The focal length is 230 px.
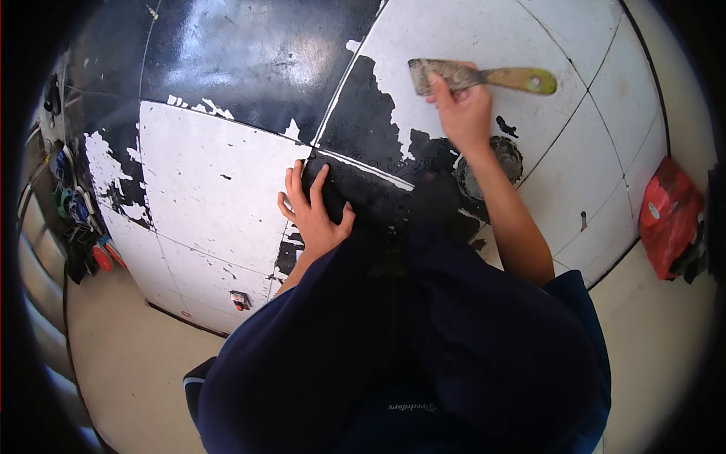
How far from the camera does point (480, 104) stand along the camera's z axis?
23.0cm

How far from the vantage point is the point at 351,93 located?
296 mm

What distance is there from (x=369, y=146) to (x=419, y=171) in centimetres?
10.0

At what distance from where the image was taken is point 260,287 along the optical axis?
636 mm

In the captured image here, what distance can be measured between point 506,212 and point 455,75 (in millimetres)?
193

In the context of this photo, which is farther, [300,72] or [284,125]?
[284,125]

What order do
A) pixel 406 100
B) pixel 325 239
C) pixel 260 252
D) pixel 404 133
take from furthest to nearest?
pixel 260 252 > pixel 325 239 > pixel 404 133 > pixel 406 100

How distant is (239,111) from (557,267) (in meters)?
1.04

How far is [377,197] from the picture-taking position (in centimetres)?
43.0

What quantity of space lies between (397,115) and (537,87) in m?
0.21

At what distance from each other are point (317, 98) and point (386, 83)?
0.10 m

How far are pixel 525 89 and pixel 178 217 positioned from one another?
0.71 meters

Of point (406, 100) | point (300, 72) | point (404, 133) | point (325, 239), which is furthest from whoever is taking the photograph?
point (325, 239)

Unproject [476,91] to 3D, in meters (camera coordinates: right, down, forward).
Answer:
(0.128, -0.158, 0.226)

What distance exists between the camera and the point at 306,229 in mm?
387

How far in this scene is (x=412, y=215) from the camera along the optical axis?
0.44 meters

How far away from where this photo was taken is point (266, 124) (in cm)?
31.4

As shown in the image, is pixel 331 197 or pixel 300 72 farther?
pixel 331 197

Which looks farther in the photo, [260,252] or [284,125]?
[260,252]

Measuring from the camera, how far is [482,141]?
0.26 metres

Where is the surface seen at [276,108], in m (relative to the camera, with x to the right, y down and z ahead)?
(-0.143, -0.174, 0.301)

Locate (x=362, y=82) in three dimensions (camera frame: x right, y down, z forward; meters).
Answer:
(-0.013, -0.198, 0.284)

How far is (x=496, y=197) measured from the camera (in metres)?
0.28
